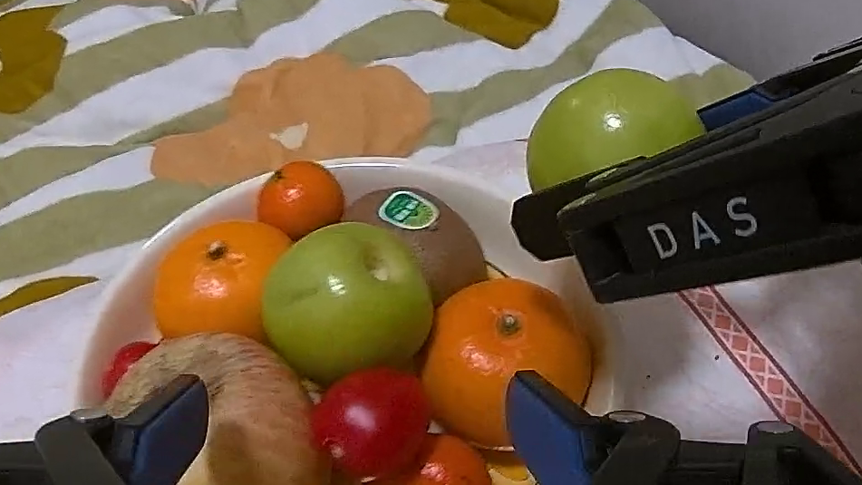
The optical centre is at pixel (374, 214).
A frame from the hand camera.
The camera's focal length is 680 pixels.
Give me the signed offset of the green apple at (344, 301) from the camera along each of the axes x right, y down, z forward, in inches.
-0.1, 0.8, 7.9
